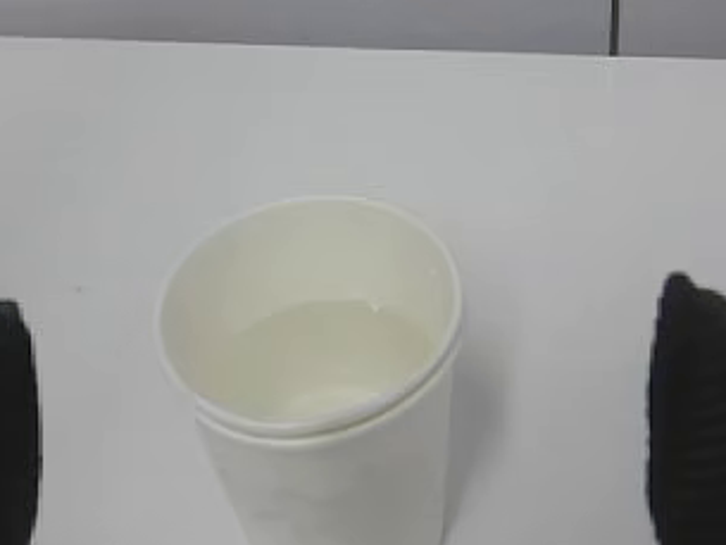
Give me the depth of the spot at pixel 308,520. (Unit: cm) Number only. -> 27.5
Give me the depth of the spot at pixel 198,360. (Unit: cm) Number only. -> 28.7
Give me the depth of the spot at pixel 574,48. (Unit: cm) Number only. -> 53.8
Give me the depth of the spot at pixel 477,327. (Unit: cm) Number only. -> 38.5
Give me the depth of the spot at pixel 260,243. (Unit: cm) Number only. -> 29.9
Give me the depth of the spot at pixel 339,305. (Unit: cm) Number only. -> 31.2
